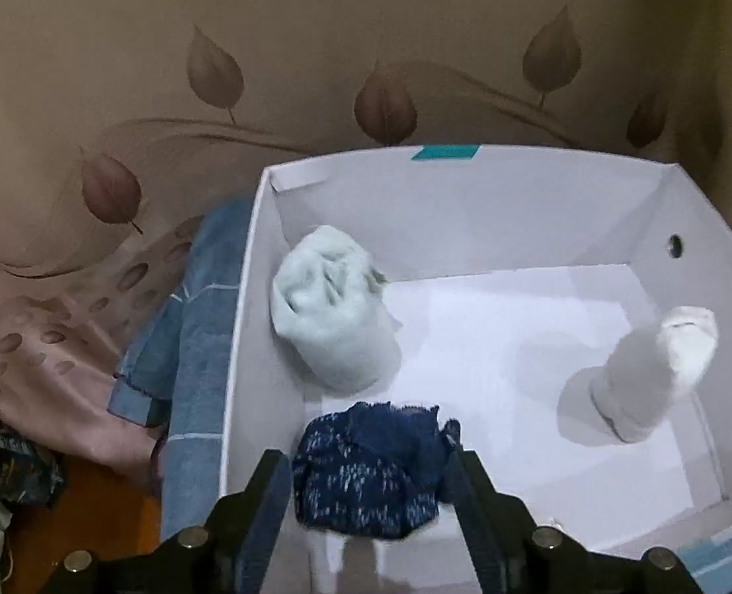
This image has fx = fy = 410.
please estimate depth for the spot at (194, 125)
0.342 metres.
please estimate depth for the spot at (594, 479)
0.200 metres.
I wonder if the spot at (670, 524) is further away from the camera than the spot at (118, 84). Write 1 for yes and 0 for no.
0
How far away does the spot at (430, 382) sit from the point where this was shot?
0.251 metres.
